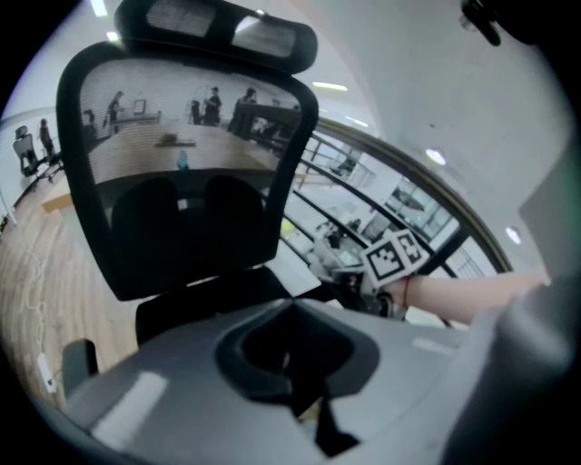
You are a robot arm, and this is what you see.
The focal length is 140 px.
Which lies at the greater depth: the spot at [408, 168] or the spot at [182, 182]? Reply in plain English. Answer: Between the spot at [408, 168] and the spot at [182, 182], the one lying at greater depth is the spot at [408, 168].
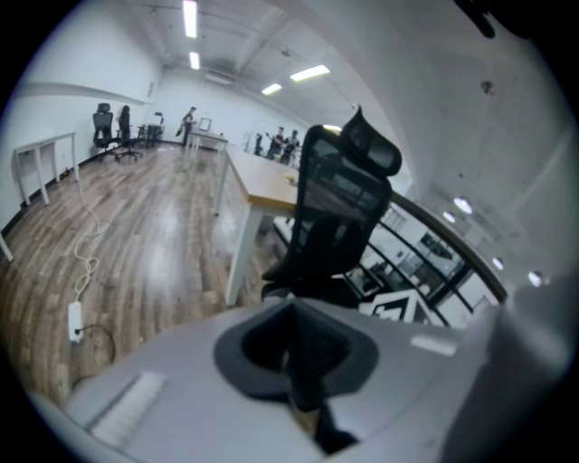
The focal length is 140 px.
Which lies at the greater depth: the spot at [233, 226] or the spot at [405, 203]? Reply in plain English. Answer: Between the spot at [233, 226] and the spot at [405, 203], the one lying at greater depth is the spot at [233, 226].
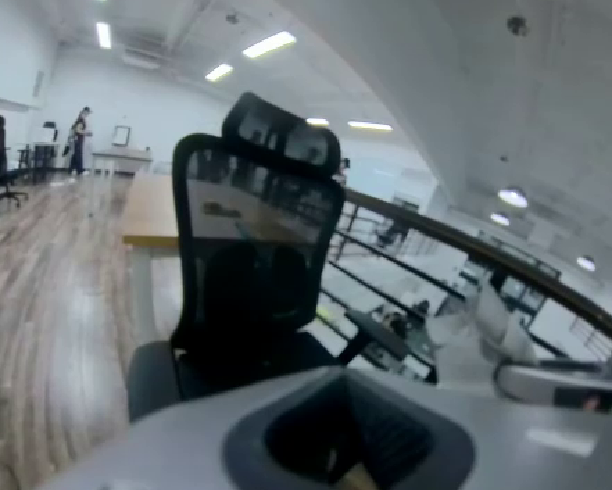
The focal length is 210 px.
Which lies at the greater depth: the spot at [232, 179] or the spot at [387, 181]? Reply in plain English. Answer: Between the spot at [232, 179] and the spot at [387, 181], the one lying at greater depth is the spot at [387, 181].
